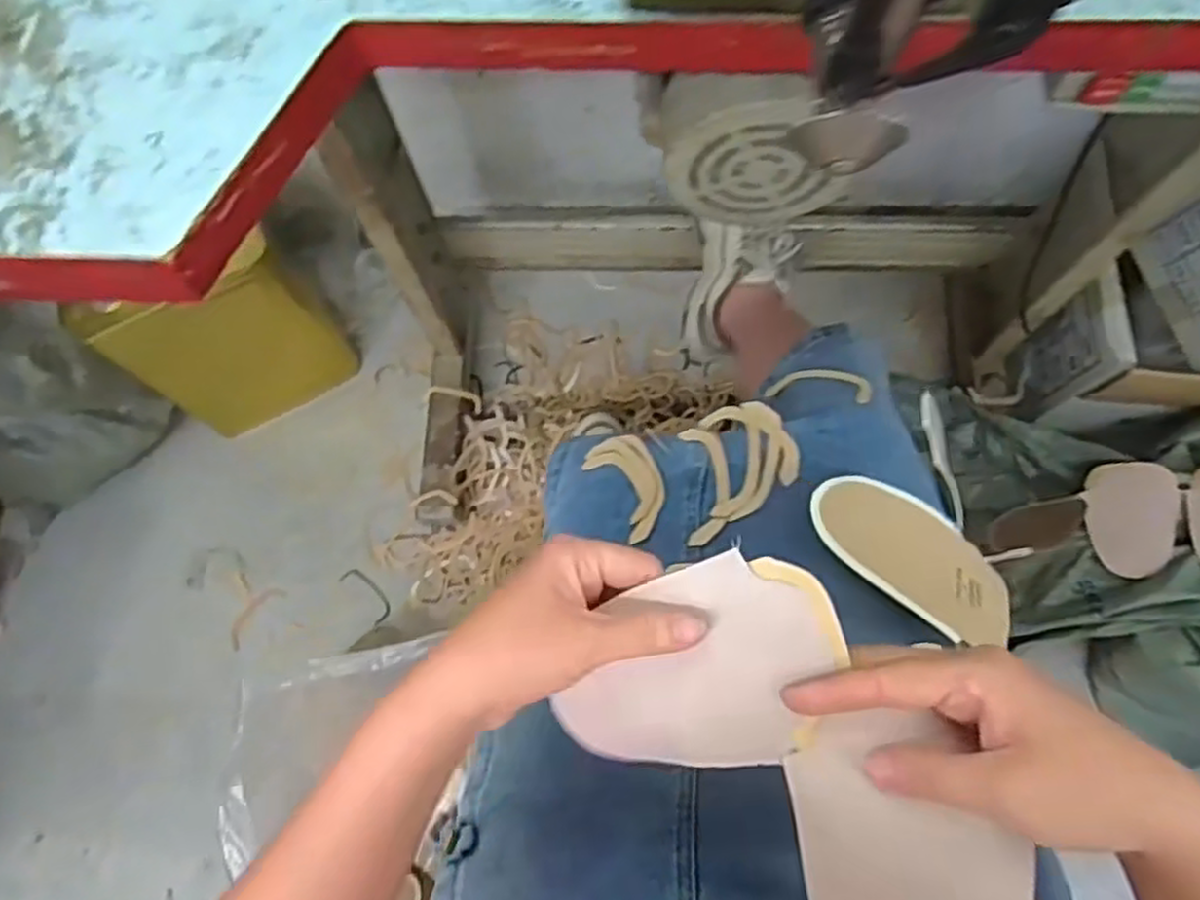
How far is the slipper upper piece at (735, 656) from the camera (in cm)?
33.1
